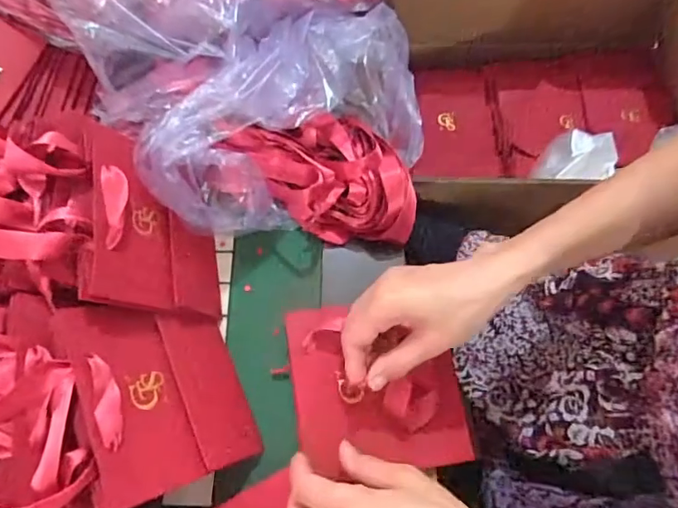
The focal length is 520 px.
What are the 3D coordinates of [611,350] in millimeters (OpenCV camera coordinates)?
(236, 84, 458)

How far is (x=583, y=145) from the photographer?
2.300ft

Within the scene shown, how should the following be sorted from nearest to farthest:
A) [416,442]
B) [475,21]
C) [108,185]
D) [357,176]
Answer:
1. [108,185]
2. [416,442]
3. [357,176]
4. [475,21]

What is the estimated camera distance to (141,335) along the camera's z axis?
1.280 ft

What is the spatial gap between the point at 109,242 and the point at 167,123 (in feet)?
0.321

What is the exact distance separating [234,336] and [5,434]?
0.622 ft

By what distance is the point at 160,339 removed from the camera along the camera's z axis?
15.77 inches

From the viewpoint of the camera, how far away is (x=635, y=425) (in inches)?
16.06

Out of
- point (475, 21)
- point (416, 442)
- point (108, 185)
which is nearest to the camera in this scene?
point (108, 185)

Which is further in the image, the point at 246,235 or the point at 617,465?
the point at 246,235

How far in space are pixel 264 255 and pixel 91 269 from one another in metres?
0.166

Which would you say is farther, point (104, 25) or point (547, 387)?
point (547, 387)

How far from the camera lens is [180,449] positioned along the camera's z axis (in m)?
0.364

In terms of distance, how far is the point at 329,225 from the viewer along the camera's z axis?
0.480 metres

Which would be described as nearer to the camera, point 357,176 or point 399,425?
point 399,425

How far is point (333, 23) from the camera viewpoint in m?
0.470

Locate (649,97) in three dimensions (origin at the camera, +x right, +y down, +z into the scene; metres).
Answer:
(0.493, -0.249, 0.837)

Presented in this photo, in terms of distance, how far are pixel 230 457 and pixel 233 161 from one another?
0.774ft

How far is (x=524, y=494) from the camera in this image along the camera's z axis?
46.3cm

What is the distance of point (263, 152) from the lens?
459 mm

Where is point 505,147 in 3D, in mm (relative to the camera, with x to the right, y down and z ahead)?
(262, -168, 827)

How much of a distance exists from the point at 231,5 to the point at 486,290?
296mm

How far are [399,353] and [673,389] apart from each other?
6.84 inches
